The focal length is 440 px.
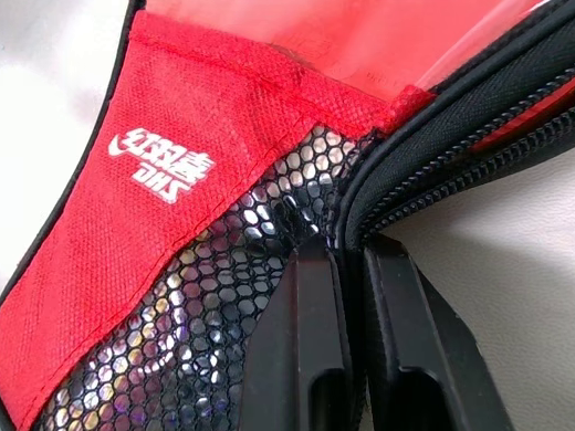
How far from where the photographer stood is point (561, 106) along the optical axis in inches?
2.81

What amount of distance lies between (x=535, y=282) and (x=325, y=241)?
0.04 metres

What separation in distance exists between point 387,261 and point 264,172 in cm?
3.7

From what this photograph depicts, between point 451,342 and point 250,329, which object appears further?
point 250,329

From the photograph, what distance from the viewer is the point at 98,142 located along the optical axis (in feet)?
0.44

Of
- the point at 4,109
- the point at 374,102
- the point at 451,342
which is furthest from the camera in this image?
the point at 4,109

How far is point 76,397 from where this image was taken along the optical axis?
0.10 metres

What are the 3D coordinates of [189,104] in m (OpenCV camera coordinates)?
(-0.026, -0.030, 0.118)

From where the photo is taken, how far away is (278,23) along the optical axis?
0.412 feet

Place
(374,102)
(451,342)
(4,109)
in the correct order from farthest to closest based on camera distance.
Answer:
(4,109)
(374,102)
(451,342)

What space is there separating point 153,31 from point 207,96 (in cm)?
3.9

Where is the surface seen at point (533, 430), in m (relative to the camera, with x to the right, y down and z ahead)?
(0.047, 0.042, 0.082)

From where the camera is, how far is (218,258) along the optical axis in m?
0.10

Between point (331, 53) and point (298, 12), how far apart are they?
22 millimetres

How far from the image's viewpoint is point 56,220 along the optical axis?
143 mm

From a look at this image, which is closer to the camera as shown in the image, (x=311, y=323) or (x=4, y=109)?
(x=311, y=323)

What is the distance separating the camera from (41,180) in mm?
194

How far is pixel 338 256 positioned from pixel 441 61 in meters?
0.05

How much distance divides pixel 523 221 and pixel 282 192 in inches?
2.03

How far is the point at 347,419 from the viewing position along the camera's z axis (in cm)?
6.7

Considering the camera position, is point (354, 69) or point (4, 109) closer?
point (354, 69)

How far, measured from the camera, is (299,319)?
0.214 ft

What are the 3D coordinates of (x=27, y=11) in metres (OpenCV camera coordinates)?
(-0.137, -0.107, 0.229)
